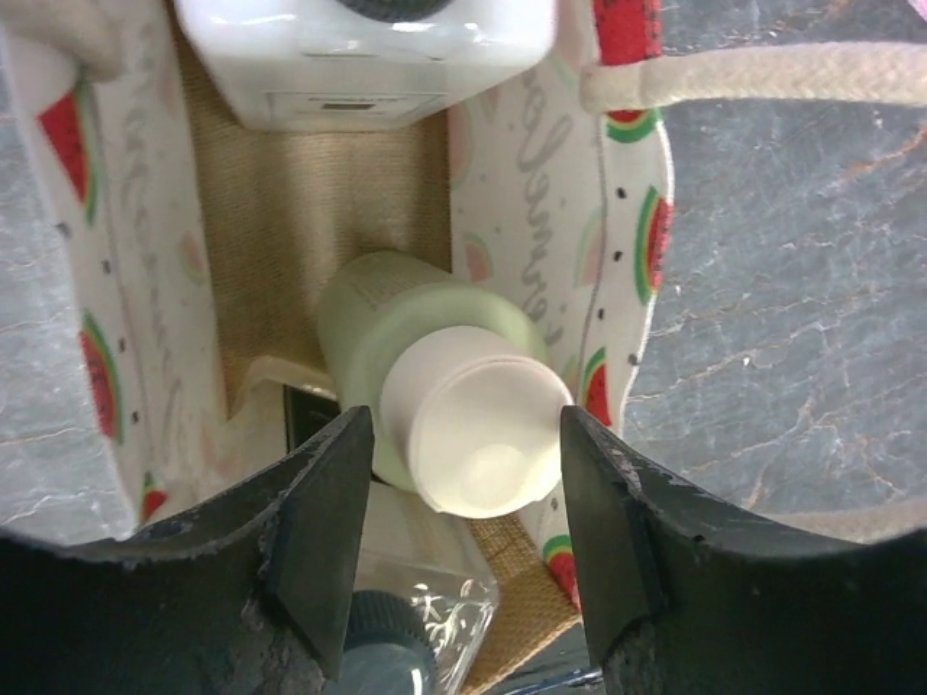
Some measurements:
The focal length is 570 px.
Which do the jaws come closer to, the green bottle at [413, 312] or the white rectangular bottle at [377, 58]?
Of the green bottle at [413, 312] and the white rectangular bottle at [377, 58], the fingers are closer to the green bottle.
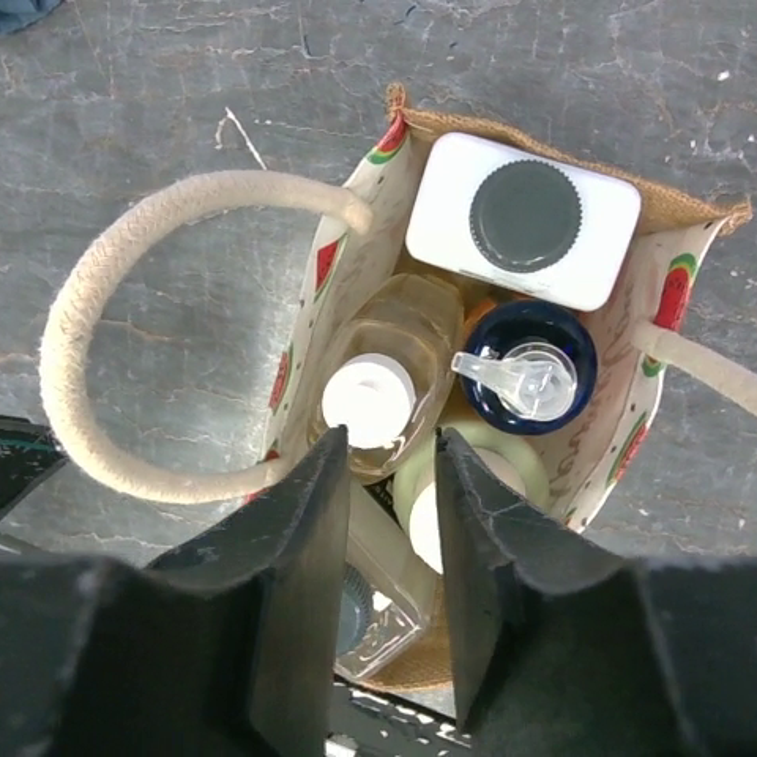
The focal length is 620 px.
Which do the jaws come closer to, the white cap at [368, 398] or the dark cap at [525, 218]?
Of the white cap at [368, 398] and the dark cap at [525, 218], the fingers are closer to the white cap.
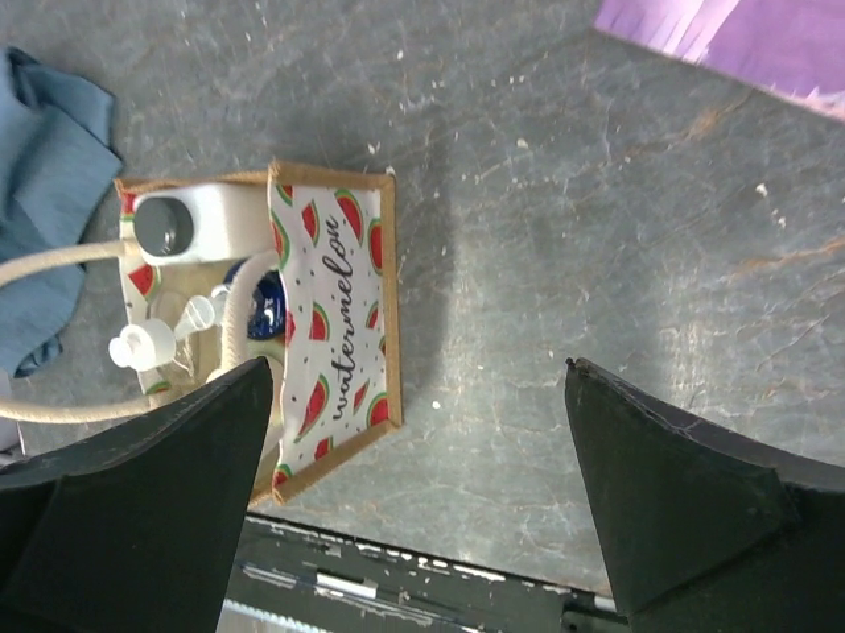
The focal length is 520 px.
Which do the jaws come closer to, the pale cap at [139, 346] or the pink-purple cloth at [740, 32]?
Of the pale cap at [139, 346] and the pink-purple cloth at [740, 32], the fingers are closer to the pale cap.
